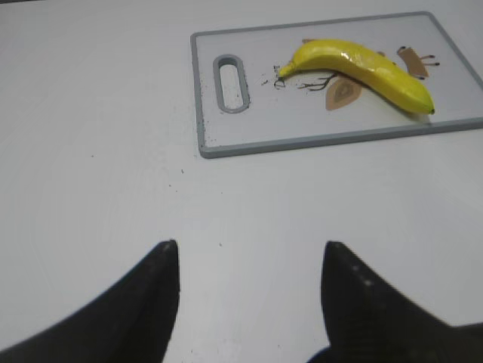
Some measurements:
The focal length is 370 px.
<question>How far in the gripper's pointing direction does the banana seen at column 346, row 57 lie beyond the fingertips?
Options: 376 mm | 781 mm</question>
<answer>376 mm</answer>
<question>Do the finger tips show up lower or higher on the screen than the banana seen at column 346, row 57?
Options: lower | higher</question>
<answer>lower</answer>
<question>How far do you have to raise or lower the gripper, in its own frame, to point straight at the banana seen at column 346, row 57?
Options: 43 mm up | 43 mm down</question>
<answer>43 mm up</answer>
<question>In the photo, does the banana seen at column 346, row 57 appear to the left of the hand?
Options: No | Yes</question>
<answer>No</answer>
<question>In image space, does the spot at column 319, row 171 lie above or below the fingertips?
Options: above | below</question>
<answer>above</answer>
